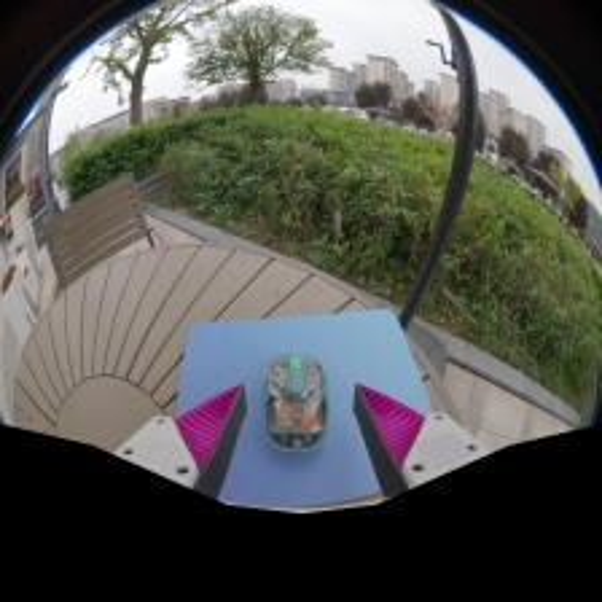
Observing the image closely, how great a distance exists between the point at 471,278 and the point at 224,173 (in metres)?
2.190

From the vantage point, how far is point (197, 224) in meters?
1.908

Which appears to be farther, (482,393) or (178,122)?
(178,122)

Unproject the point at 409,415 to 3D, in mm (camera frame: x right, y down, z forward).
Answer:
(58, 62, 106)

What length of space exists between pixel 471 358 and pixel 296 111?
10.239 ft

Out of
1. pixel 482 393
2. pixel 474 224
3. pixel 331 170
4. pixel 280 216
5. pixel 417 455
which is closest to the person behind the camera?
pixel 417 455

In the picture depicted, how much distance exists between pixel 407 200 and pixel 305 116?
2.066 m

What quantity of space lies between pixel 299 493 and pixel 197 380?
150 mm

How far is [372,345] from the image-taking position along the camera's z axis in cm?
25.5

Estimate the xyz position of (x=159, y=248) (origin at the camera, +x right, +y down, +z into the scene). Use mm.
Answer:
(-277, -101, 393)

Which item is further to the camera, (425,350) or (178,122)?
(178,122)

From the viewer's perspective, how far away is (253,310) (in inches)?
11.59

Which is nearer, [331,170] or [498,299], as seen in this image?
[498,299]

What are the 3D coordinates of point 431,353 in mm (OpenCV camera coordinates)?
(618, 253, 978)

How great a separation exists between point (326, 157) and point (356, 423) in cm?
169.6

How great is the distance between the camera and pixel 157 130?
2.046m

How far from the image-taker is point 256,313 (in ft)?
0.955

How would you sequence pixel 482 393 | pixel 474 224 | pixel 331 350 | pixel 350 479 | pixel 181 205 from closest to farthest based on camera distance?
pixel 350 479 < pixel 331 350 < pixel 482 393 < pixel 474 224 < pixel 181 205

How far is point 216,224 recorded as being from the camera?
6.324ft

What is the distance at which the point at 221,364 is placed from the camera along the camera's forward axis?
232 millimetres

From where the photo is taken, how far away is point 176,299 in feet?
0.990

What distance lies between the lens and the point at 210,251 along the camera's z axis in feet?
1.259

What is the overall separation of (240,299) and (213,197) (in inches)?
80.57
